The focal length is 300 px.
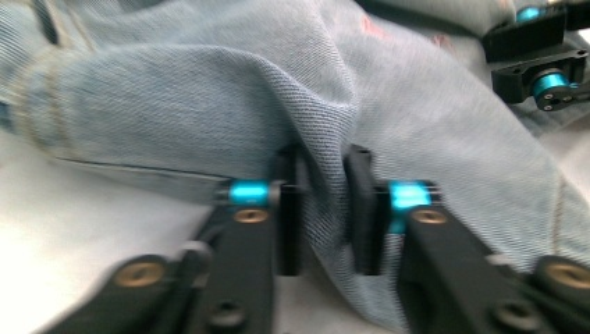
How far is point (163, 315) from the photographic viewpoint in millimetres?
51

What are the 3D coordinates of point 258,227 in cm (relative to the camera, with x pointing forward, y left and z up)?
(6.8, 0.8, -1.4)

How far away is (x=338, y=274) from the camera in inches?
3.51

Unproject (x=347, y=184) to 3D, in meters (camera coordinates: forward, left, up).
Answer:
(0.091, -0.016, -0.005)

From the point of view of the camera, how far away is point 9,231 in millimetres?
101

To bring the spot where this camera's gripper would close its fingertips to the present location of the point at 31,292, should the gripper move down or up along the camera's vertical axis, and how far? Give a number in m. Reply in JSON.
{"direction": "down", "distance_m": 0.031}

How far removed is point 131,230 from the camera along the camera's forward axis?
0.353 ft

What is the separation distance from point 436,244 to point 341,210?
3.2 centimetres

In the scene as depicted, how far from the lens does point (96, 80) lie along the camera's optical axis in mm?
91

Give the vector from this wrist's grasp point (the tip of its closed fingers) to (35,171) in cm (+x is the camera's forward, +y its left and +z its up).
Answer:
(0.0, 10.8, 0.6)

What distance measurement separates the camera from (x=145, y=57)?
93mm

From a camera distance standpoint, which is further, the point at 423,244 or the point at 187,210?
the point at 187,210

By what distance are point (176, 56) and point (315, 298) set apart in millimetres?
91

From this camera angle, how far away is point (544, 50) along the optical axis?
0.180 m

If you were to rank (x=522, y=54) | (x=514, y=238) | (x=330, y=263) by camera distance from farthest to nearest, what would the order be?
(x=522, y=54), (x=514, y=238), (x=330, y=263)

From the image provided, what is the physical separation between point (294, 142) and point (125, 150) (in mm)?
53

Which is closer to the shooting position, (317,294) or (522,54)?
(317,294)

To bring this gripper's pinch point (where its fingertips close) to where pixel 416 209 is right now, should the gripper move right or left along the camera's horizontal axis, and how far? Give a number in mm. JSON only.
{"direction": "right", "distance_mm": 21}

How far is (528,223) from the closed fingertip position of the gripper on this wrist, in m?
0.082

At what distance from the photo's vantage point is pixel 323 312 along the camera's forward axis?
10.2 cm

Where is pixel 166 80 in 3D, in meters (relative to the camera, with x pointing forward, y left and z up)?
(0.092, 0.039, 0.027)

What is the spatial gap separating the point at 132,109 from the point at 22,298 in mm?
66

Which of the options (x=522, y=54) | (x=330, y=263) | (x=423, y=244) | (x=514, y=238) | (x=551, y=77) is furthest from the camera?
(x=522, y=54)

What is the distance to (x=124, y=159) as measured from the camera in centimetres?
9.5

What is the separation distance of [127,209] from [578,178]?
0.728 feet

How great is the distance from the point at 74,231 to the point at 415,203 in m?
0.112

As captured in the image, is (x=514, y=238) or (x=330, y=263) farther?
(x=514, y=238)
